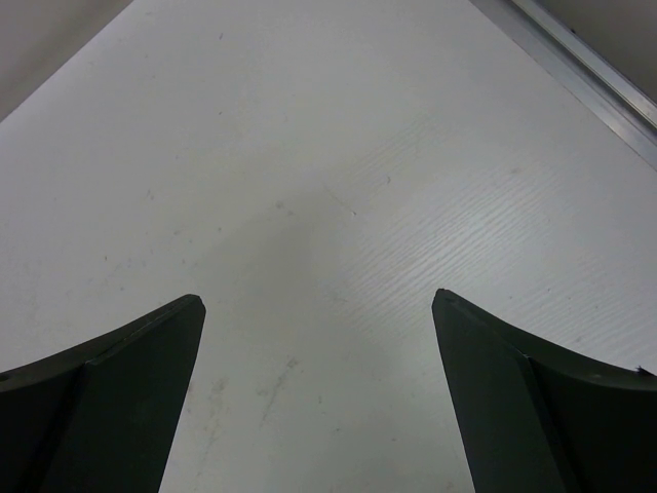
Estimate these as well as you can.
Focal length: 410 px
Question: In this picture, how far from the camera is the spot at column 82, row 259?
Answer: I'd say 16.0 inches.

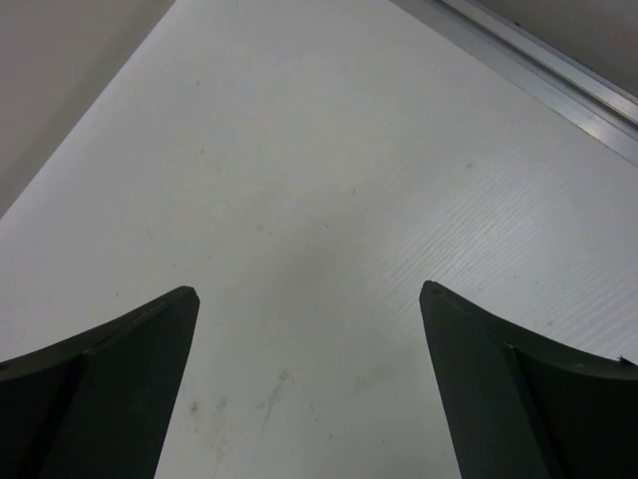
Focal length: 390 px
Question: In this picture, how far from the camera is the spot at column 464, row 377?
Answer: I'd say 4.0 inches.

